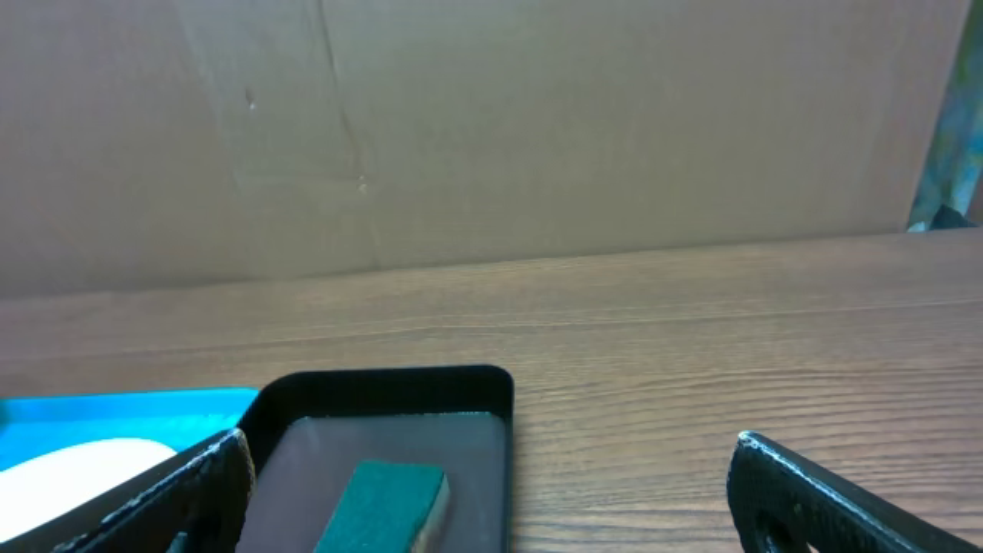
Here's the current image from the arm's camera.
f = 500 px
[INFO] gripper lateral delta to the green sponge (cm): 5 left
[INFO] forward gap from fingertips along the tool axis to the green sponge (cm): 12
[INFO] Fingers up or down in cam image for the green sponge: down
